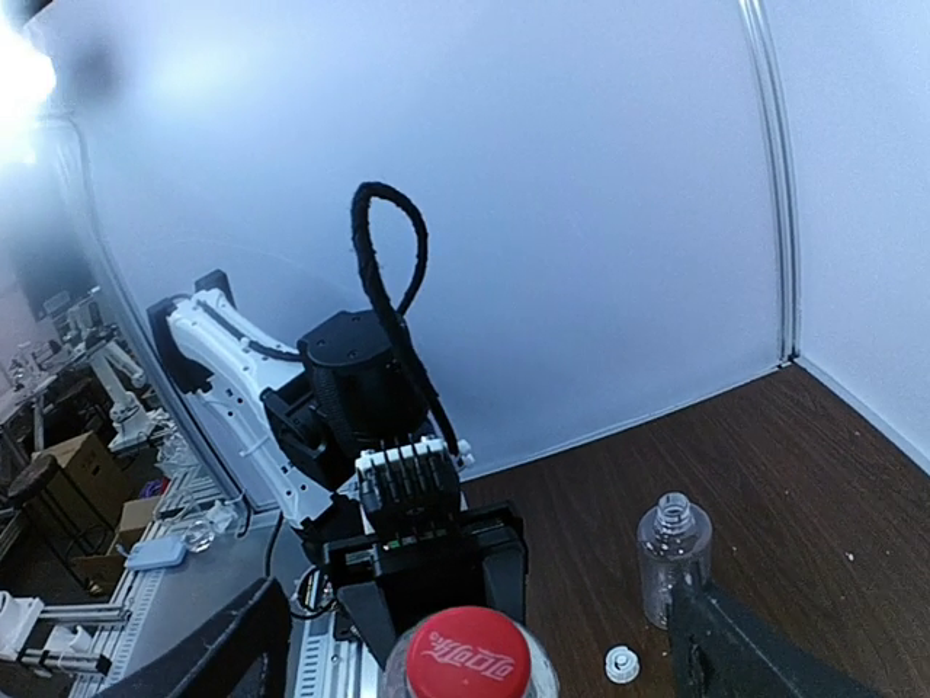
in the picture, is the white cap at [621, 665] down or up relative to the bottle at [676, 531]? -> Down
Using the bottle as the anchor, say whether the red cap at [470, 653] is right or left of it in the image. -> Left
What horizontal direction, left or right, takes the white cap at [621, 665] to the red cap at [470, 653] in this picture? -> Left
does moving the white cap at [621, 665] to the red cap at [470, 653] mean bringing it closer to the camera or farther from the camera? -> Closer
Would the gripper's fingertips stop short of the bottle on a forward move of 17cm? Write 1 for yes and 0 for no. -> 1
